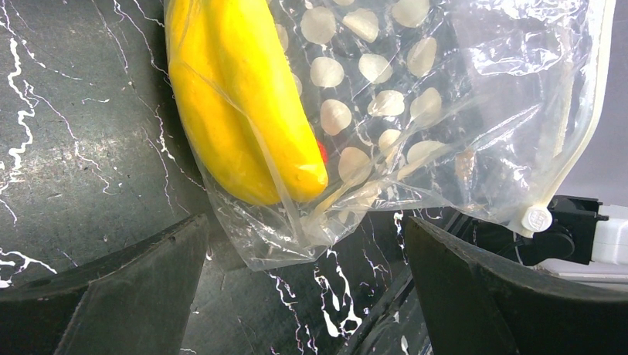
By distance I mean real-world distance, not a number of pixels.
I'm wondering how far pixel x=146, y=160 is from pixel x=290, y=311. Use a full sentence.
The direct distance between pixel x=290, y=311 and pixel x=146, y=160 works out to 0.144 m.
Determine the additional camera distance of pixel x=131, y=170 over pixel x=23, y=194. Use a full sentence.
Compared with pixel x=23, y=194, pixel x=131, y=170 is farther from the lens by 0.034 m.
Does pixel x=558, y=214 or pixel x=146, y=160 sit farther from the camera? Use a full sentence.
Of pixel x=558, y=214 and pixel x=146, y=160, the more distant from the viewpoint is pixel x=558, y=214.
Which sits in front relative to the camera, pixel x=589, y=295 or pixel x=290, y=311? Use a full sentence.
Of pixel x=589, y=295 and pixel x=290, y=311, the lower depth value goes to pixel x=589, y=295.
